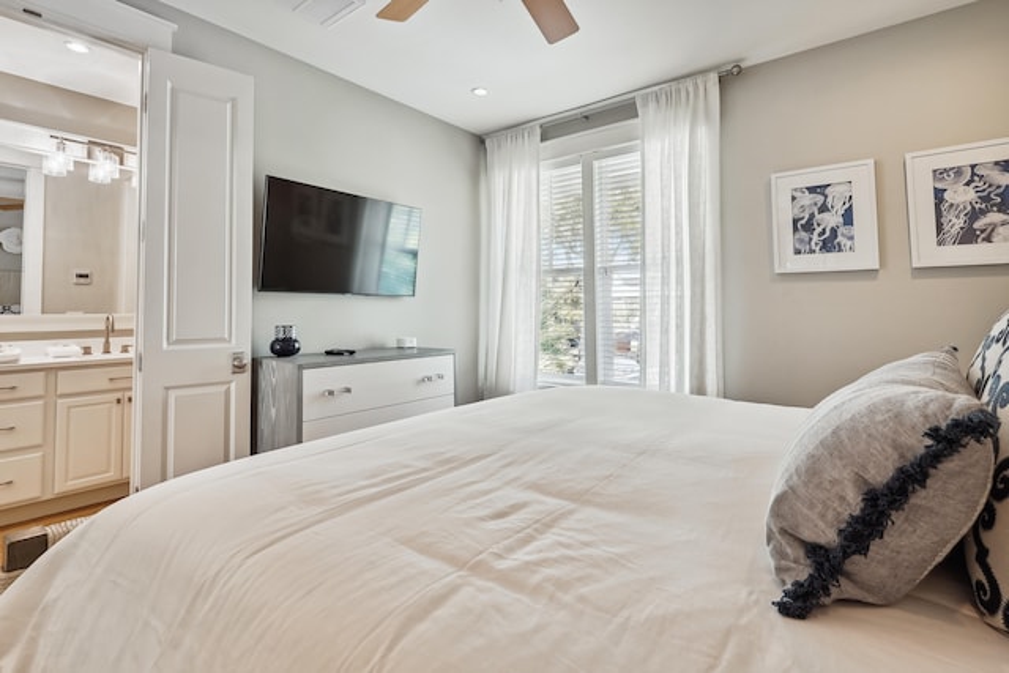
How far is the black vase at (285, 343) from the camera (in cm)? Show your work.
Edges: (285, 324), (285, 357)
Physical span ≈ 19.9 cm
Apparent span = 357 - 324 = 33 px
Focal length ≈ 460 px
Distance from the camera = focal length × physical span / apparent span = 460 × 19.9 / 33 = 277.4 cm
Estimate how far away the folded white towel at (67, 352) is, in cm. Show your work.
Edges: (46, 352), (82, 350)
Physical span ≈ 23.8 cm
Apparent span = √((82 - 46)² + (352 - 350)²) = 36 px
Distance from the camera = focal length × physical span / apparent span = 460 × 23.8 / 36 = 304.1 cm
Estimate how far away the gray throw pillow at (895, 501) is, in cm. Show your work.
Edges: (881, 366), (881, 605)
Physical span ≈ 29.6 cm
Apparent span = 605 - 366 = 239 px
Distance from the camera = focal length × physical span / apparent span = 460 × 29.6 / 239 = 57.0 cm
